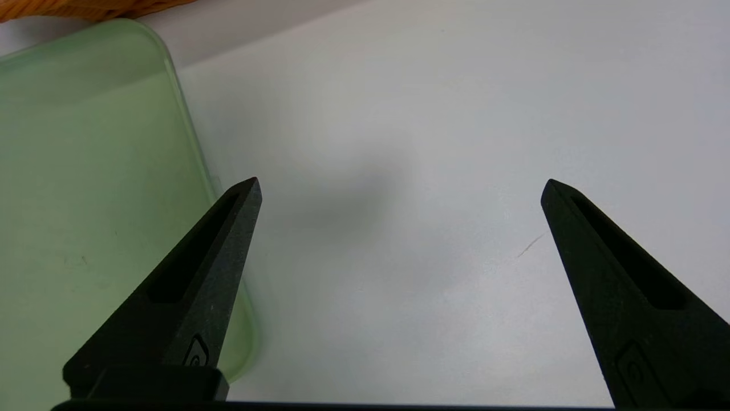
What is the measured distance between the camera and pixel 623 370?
0.08 meters

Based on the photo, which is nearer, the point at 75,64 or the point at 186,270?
the point at 186,270

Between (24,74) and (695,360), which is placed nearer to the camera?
(695,360)

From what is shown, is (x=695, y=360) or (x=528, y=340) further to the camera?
(x=528, y=340)

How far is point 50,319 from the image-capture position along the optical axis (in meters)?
0.27

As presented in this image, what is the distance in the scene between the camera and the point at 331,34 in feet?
0.88

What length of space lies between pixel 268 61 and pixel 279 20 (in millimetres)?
31

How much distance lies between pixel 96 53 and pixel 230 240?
0.27 meters

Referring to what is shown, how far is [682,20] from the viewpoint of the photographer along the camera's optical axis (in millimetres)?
261

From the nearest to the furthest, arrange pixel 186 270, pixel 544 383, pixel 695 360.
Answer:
pixel 695 360, pixel 186 270, pixel 544 383

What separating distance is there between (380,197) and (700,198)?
0.728 feet

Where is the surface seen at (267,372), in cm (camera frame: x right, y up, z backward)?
(-7.1, -11.6, -26.0)

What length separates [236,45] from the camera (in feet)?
0.89

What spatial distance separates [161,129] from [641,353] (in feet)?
0.97

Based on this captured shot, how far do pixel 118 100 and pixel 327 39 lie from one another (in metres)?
0.16

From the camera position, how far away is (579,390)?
251 millimetres

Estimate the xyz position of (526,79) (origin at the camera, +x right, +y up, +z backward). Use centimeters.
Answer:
(11.3, 9.2, -26.3)

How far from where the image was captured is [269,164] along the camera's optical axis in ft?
0.88

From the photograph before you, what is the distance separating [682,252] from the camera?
0.25 m

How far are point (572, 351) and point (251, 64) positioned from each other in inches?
12.00

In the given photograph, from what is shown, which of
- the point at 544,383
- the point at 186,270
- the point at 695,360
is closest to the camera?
the point at 695,360

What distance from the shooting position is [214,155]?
0.879 feet

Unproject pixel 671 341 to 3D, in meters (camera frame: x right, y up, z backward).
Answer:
(0.054, -0.024, -0.065)
